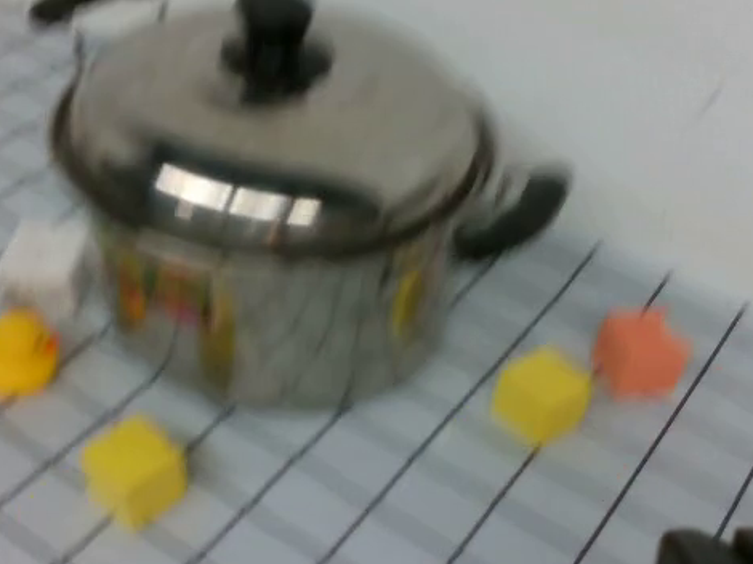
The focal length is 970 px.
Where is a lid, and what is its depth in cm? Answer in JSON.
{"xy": [265, 125], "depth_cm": 44.6}
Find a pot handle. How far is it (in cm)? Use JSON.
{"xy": [518, 223], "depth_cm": 42.7}
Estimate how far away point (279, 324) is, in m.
0.468
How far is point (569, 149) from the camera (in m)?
0.619
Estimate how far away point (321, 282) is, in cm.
44.7
